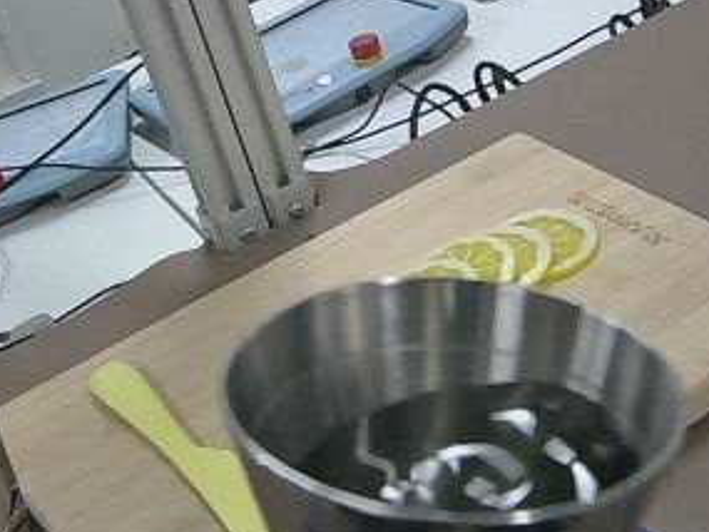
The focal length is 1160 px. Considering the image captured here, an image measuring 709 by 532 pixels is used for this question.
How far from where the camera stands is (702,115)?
663 millimetres

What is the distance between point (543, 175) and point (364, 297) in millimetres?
419

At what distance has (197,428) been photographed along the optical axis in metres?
0.524

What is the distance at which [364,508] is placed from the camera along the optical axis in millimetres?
169

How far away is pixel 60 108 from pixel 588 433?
3.405 ft

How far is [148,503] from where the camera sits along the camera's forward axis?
0.495 m

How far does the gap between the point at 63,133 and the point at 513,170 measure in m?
0.611

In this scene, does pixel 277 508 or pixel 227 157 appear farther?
pixel 227 157

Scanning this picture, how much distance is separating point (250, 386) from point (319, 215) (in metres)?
0.474

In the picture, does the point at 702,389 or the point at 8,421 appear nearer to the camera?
the point at 702,389

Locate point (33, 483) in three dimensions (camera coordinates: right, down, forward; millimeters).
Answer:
(-143, 97, 529)

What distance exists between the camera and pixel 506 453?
210 mm

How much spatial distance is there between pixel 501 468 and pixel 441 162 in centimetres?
49.3

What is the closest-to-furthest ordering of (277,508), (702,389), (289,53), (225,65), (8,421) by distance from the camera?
(277,508)
(702,389)
(8,421)
(225,65)
(289,53)

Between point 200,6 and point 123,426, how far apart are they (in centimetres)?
22.3

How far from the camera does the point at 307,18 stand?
120.3 cm

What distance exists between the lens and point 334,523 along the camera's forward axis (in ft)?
0.567

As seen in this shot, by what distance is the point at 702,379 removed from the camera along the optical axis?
18.28 inches

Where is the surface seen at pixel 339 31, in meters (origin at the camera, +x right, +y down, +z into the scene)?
(-0.015, -0.234, 1.137)

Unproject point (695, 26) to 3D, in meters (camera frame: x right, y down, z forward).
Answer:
(0.227, -0.159, 0.759)

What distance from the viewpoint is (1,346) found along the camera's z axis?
0.859 meters

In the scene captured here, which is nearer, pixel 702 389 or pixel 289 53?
pixel 702 389

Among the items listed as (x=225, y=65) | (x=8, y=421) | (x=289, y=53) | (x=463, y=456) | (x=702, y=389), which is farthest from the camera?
(x=289, y=53)
